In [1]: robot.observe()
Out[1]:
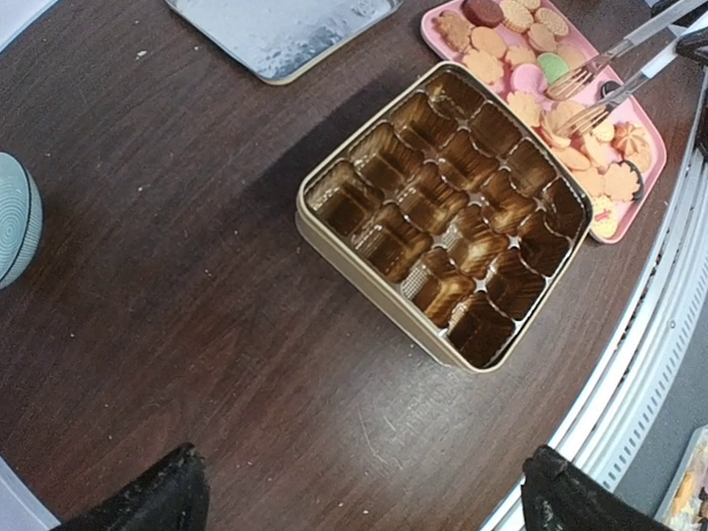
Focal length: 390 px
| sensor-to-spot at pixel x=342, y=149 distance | 9.8 inches |
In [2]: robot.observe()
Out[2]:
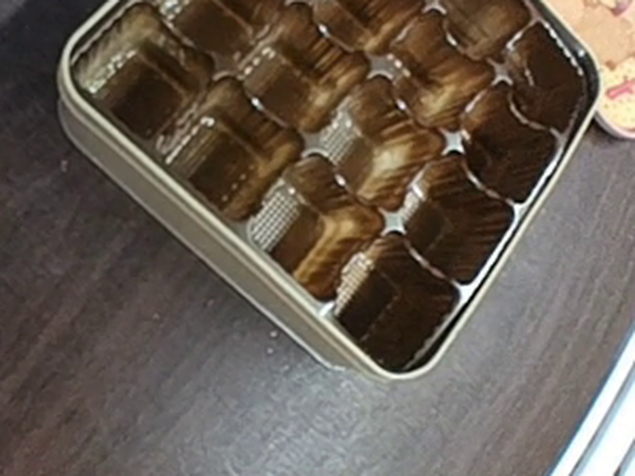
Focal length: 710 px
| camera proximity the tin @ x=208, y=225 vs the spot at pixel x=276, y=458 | The tin @ x=208, y=225 |
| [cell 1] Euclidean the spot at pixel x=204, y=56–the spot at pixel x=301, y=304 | 9.5 inches |
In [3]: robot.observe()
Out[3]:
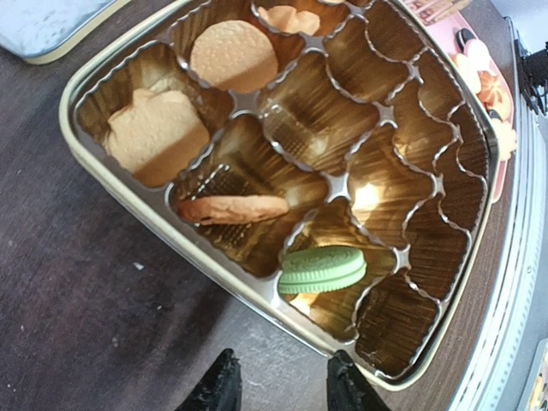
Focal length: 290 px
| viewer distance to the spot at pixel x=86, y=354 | 4.1 inches |
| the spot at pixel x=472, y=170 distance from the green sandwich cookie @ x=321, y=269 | 4.7 inches |
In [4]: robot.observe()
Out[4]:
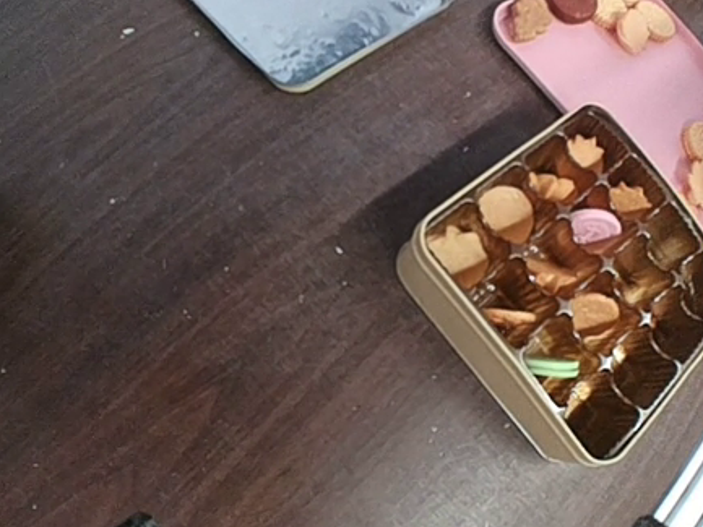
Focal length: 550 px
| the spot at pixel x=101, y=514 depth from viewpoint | 11.0 inches |
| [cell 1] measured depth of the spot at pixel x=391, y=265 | 11.4 inches |
